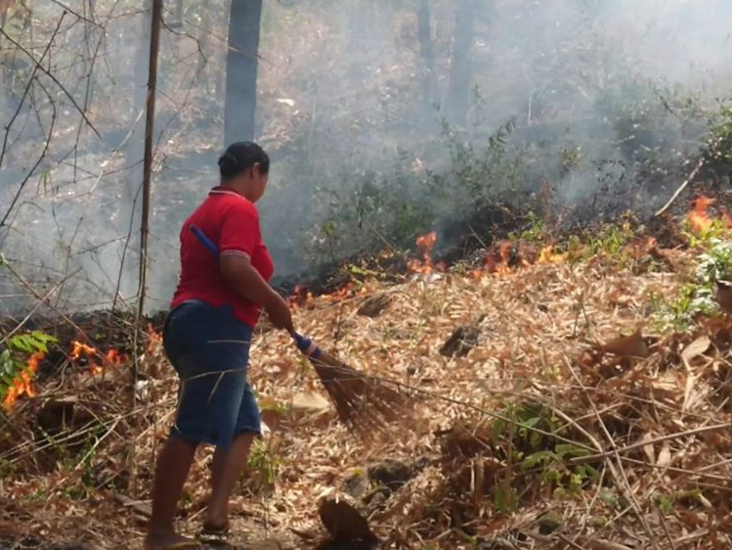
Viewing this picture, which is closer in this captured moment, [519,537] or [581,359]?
[519,537]

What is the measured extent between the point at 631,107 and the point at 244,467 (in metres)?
7.26

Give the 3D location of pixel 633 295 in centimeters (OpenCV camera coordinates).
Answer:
(165, 12, 624)

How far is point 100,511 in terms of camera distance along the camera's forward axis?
15.5ft

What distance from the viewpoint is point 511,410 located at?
14.6ft

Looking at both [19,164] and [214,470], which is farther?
[19,164]

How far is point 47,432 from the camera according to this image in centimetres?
554

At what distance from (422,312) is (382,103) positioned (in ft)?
31.2

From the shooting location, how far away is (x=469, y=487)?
4452 mm

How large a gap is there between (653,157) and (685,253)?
3128 mm

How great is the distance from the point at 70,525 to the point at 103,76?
1152 centimetres

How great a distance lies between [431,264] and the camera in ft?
30.3

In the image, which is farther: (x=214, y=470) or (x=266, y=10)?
(x=266, y=10)

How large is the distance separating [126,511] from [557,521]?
2.07 m

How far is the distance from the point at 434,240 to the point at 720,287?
5094 mm

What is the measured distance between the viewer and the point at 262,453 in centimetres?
514

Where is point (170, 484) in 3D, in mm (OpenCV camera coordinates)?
(-811, 870, 4181)

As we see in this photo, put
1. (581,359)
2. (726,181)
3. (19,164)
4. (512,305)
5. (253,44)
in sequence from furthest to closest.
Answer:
(19,164), (253,44), (726,181), (512,305), (581,359)

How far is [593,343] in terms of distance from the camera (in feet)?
15.6

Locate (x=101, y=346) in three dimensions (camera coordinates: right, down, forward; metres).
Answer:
(-1.69, 0.46, 6.42)

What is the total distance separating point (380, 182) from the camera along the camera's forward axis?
12.0 m

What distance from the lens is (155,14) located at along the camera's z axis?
174 inches

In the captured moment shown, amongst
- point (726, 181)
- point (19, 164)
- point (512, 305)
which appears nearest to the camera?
point (512, 305)
